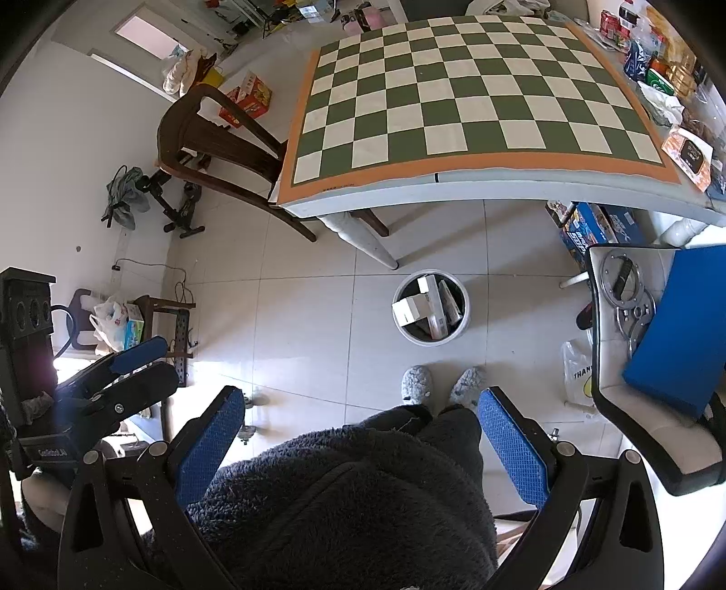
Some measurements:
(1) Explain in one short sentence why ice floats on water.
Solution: Ice floats because it is less dense than liquid water.
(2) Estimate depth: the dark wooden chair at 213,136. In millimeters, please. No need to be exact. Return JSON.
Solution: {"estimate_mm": 770}
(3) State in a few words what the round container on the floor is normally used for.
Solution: Holding trash
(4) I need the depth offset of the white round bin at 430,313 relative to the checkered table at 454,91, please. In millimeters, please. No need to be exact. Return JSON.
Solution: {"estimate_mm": 433}
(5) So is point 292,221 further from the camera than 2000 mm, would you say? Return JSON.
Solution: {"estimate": false}
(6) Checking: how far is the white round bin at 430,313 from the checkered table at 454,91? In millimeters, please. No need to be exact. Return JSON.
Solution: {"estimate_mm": 642}
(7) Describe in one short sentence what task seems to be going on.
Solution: Someone is holding an open gripper in front of a checkered table, with nothing grasped yet.
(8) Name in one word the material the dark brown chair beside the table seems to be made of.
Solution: Wood
